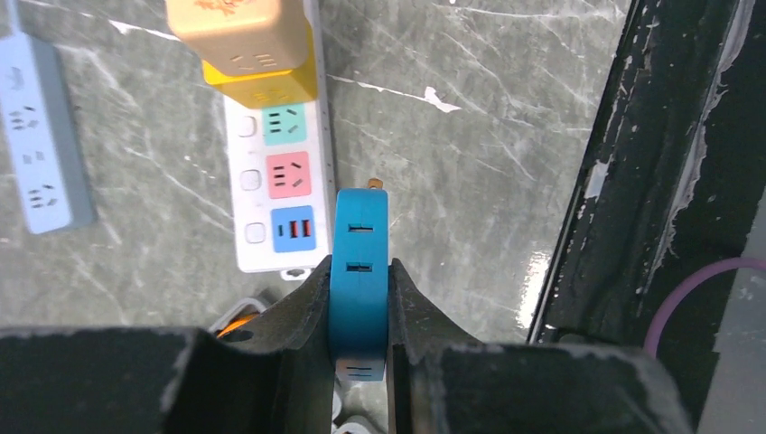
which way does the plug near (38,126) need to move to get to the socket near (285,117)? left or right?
right
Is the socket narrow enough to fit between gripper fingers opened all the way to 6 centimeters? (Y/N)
Y
